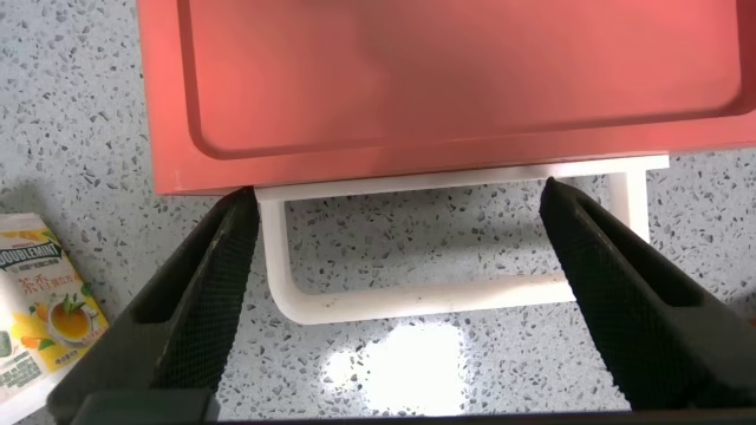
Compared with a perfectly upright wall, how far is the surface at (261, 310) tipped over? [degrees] 90°.
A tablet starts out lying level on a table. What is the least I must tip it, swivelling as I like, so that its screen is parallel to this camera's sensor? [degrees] 2°.
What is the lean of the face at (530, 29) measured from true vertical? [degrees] 85°.
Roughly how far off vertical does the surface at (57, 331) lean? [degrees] 1°.
